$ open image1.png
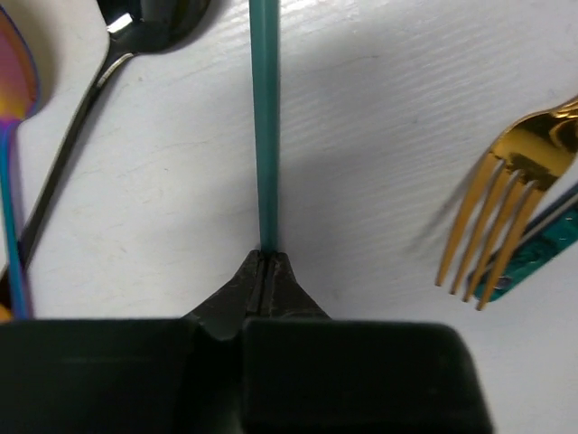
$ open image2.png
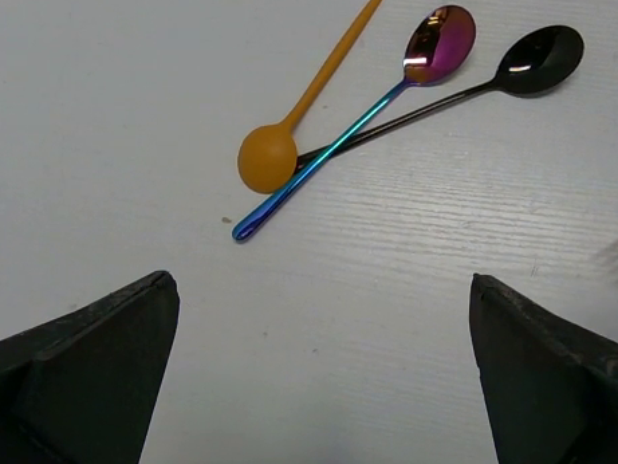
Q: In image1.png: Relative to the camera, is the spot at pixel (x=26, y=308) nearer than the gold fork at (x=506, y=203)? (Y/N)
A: N.
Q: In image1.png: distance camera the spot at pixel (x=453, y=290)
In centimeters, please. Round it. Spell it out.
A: Fifteen centimetres.
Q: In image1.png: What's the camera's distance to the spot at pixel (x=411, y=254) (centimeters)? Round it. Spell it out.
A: Fourteen centimetres.
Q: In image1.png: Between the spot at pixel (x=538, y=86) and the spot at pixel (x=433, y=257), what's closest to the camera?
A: The spot at pixel (x=538, y=86).
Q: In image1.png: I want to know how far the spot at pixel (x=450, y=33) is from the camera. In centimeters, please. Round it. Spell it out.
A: Eleven centimetres.
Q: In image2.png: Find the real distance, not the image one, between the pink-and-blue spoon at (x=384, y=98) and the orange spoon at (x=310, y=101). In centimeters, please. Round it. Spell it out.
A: Five centimetres.
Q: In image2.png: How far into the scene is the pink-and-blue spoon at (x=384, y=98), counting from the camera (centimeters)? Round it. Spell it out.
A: Thirty-five centimetres.
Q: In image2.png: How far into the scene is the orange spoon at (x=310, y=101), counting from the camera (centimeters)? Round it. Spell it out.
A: Thirty-six centimetres.
